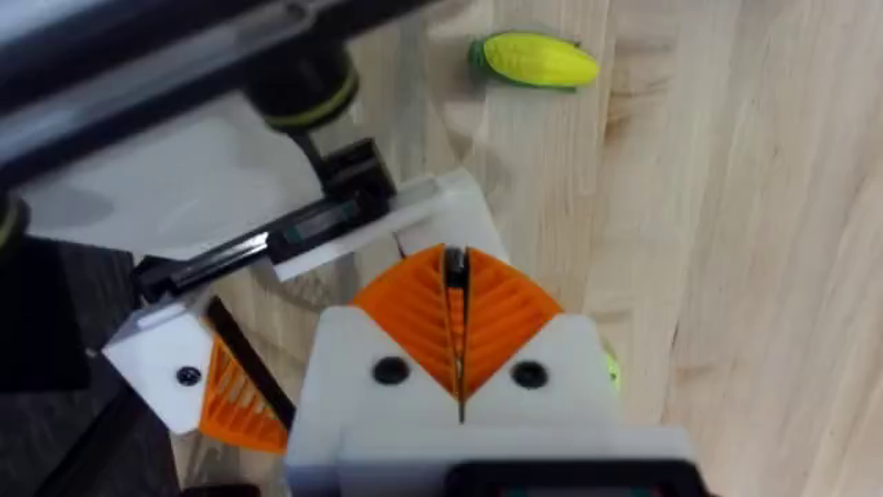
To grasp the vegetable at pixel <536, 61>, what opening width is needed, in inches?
Approximately 1.3 inches.
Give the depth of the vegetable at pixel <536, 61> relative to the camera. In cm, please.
Approximately 33.1 centimetres.
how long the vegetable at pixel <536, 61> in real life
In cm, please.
Approximately 8.8 centimetres.
